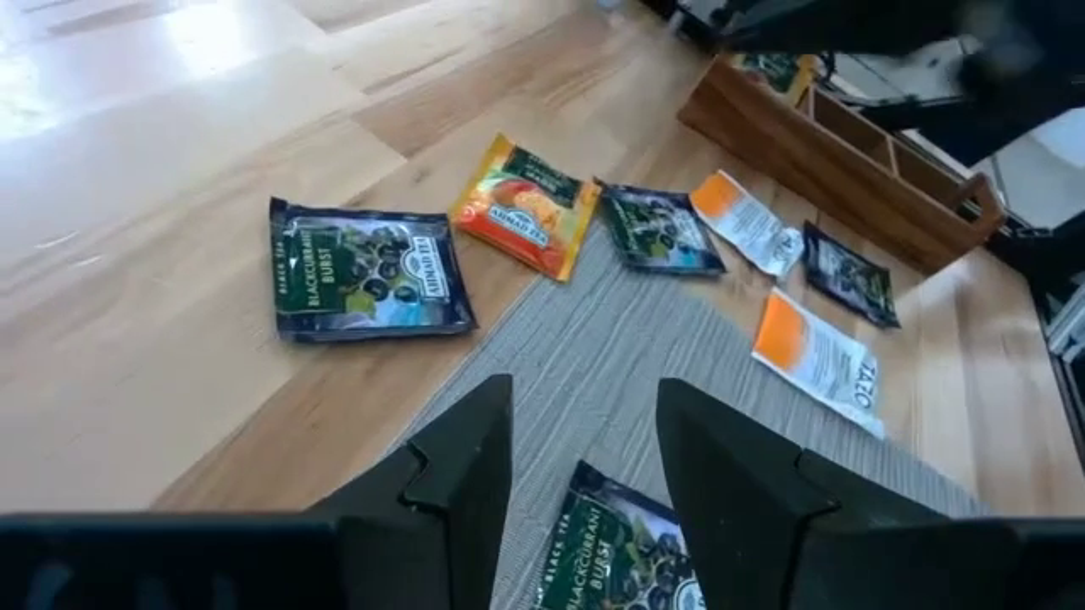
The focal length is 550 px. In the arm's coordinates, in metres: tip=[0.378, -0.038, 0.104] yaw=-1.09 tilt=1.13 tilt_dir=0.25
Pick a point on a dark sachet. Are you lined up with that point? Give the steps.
Dark sachet: at (363, 261)
Where the gripper would land if lowered straight down: (445, 552)
Error right in the picture ≈ -0.051 m
Error up in the picture ≈ 0.102 m
Picture right, in the arm's axes = (cos(yaw), sin(yaw)) = (cos(-1.09), sin(-1.09)) = (0.462, -0.887)
Picture up, in the arm's axes = (-sin(yaw), cos(yaw)) = (0.887, 0.462)
Move = error right × picture right + error up × picture up = -0.051 × (0.462, -0.887) + 0.102 × (0.887, 0.462) = (0.067, 0.092) m
Target = tip + move = (0.378, -0.038) + (0.067, 0.092) = (0.445, 0.054) m
Distance to move = √(0.067² + 0.092²) = 0.114 m
Lined up (within 0.02 m)? 0.114 ≥ 0.02, so no
